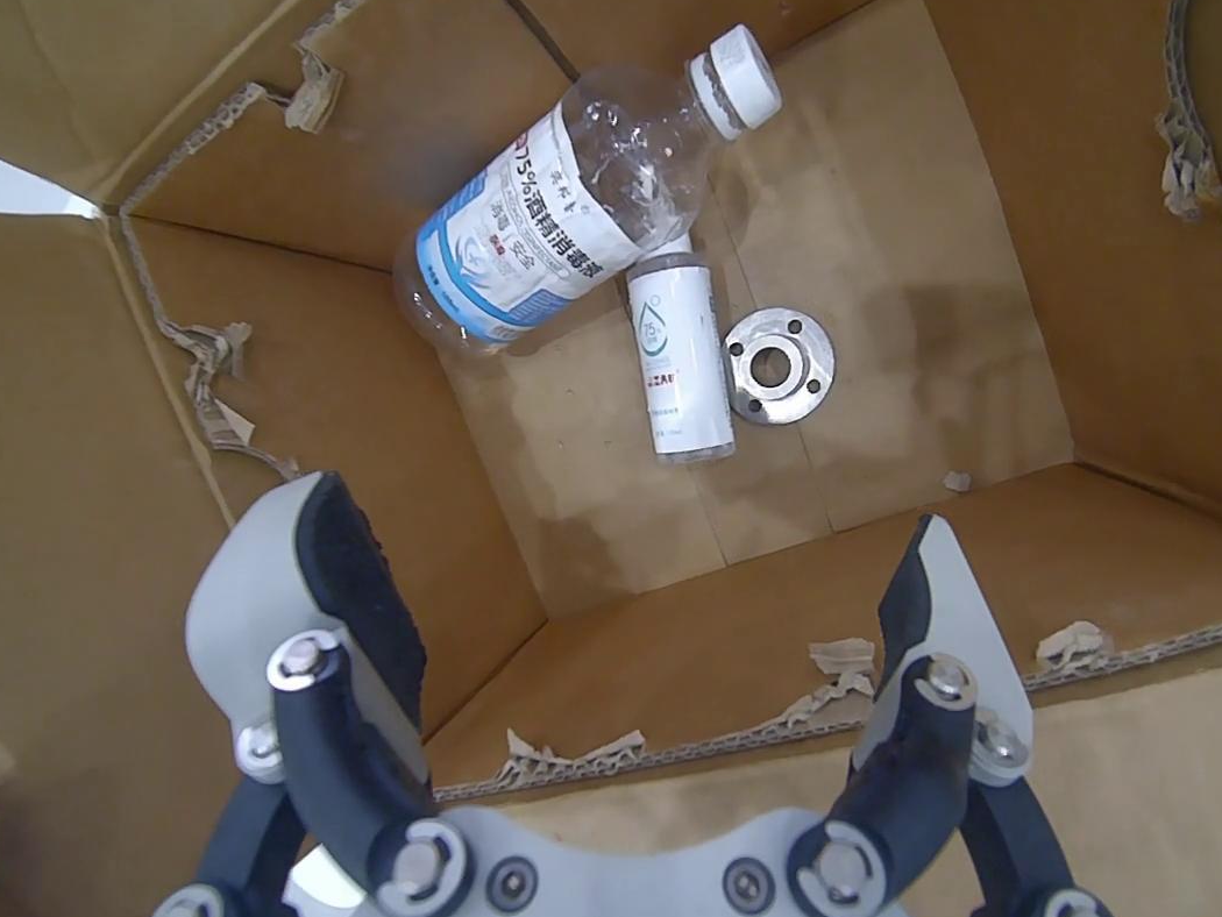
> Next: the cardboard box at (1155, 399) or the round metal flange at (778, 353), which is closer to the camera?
cardboard box
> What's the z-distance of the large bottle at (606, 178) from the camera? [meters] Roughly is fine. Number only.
0.21
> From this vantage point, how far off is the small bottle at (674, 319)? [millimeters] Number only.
246
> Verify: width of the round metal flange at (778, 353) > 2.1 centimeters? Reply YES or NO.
YES
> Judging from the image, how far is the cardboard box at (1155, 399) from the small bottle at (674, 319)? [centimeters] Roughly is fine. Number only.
18
